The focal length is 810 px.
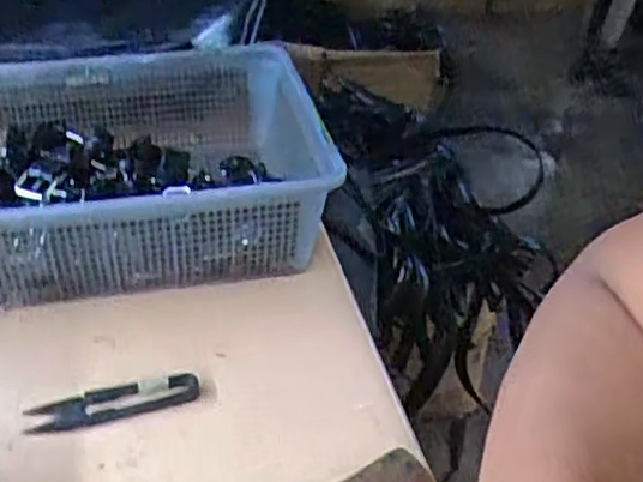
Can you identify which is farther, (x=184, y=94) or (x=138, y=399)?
(x=184, y=94)

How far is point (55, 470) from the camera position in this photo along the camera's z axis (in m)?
0.430

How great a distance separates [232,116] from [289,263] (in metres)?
0.212

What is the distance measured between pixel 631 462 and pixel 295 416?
0.787 feet

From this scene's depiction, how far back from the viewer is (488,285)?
1202 mm

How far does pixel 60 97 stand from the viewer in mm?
645

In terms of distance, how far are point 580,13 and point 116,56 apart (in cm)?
236.3

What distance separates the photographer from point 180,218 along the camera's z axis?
50.3 cm

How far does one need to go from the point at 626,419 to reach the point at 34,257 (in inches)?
14.18

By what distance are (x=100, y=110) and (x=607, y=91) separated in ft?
6.721

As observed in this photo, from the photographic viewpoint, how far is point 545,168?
232.1 cm

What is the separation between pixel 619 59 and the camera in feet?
7.884

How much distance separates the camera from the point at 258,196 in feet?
1.651

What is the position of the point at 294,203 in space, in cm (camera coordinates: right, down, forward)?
(-1.7, -2.4, 51.9)

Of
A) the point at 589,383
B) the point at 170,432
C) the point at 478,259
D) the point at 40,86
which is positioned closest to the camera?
the point at 589,383

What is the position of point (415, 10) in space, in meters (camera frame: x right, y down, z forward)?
(0.288, -0.708, 2.478)

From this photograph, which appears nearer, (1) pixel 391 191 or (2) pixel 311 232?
(2) pixel 311 232

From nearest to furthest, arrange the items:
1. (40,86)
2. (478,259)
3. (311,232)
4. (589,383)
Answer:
(589,383), (311,232), (40,86), (478,259)

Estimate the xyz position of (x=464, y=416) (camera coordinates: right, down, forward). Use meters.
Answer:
(0.253, 0.311, 1.452)

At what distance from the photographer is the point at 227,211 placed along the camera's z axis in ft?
1.670

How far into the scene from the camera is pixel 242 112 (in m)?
0.724

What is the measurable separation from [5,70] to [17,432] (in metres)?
0.317

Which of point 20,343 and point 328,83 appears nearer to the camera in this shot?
point 20,343
